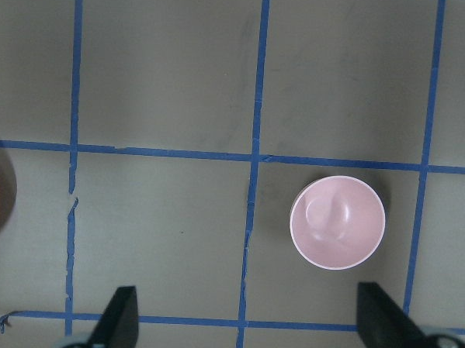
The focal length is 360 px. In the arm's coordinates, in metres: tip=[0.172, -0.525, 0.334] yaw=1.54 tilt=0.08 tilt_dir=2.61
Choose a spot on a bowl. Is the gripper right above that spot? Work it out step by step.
Bowl: pixel (338, 216)
Going straight down, the gripper lands at: (220, 197)
Offset right in the image ≈ 0.163 m
Offset up in the image ≈ -0.031 m
Image right, in the arm's axes = (cos(yaw), sin(yaw)) = (cos(1.54), sin(1.54)) = (0.031, 1.000)
Image up, in the arm's axes = (-sin(yaw), cos(yaw)) = (-1.000, 0.031)
Move = offset right × image right + offset up × image up = 0.163 × (0.031, 1.000) + (-0.031) × (-1.000, 0.031) = (0.036, 0.162) m
Target = tip + move = (0.172, -0.525) + (0.036, 0.162) = (0.208, -0.363) m
Distance to move = √(0.036² + 0.162²) = 0.166 m
Lined up (within 0.02 m)? 0.166 ≥ 0.02, so no
